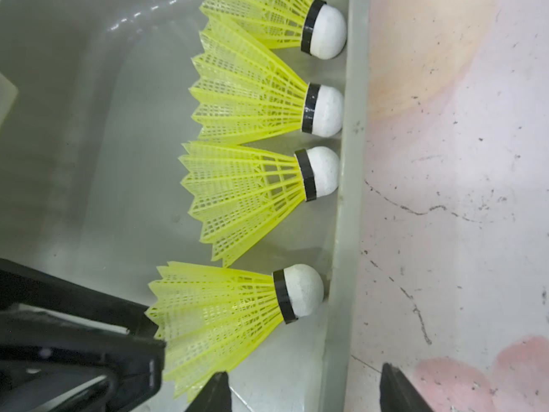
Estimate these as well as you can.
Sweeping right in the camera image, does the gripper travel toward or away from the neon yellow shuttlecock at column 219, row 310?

away from

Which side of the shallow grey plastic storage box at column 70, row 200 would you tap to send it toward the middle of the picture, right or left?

left

